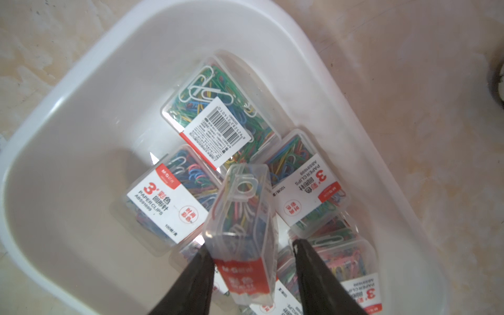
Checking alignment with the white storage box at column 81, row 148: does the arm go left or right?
left
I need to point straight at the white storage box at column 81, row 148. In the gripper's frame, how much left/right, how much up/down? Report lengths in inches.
left: 4.0 inches / up: 1.8 inches
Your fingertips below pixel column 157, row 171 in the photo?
yes
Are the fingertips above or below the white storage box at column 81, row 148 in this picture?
below
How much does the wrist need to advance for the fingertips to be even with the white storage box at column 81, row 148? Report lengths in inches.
1.2 inches
